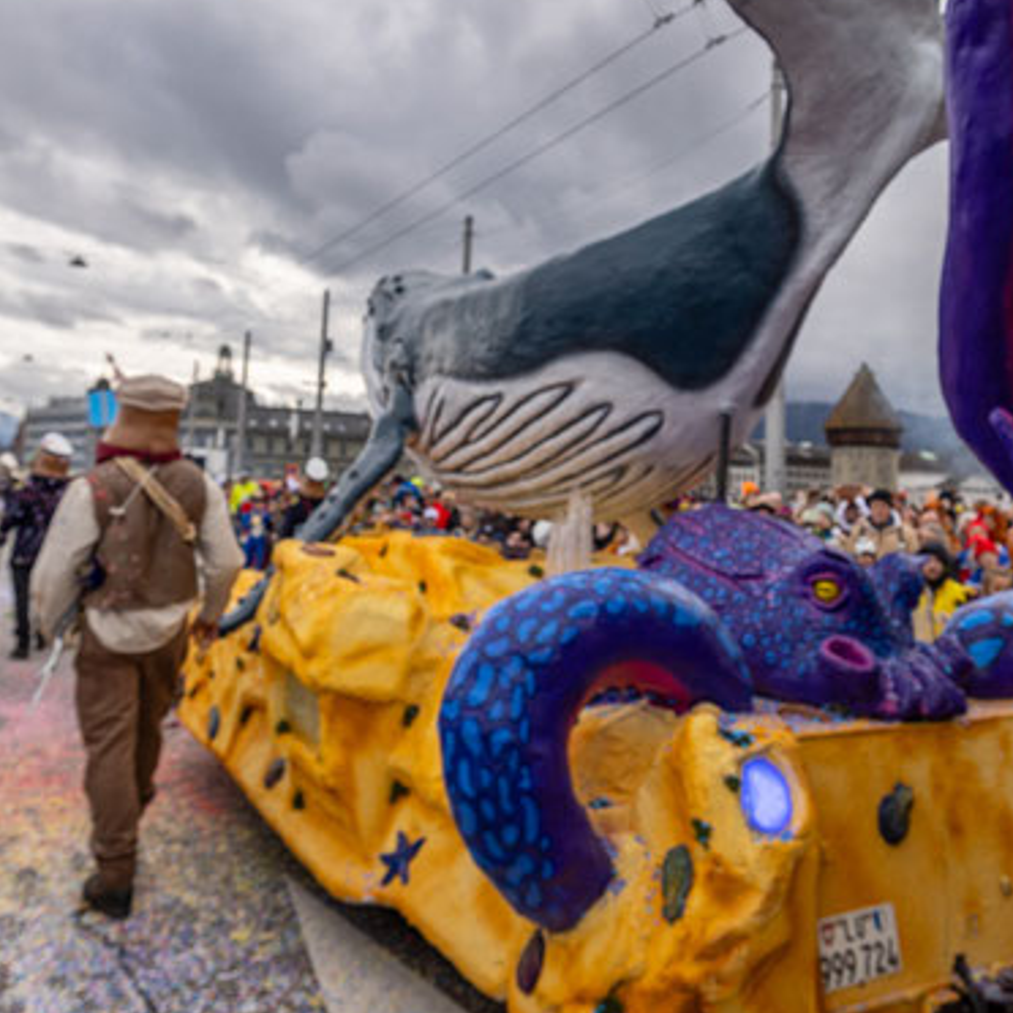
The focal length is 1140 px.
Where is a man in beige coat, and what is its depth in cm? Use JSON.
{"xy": [132, 608], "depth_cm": 357.8}
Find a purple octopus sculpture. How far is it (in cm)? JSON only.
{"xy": [687, 654], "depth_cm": 262.6}
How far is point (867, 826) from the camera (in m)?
2.61
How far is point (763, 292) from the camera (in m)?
3.52
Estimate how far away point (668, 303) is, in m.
3.56
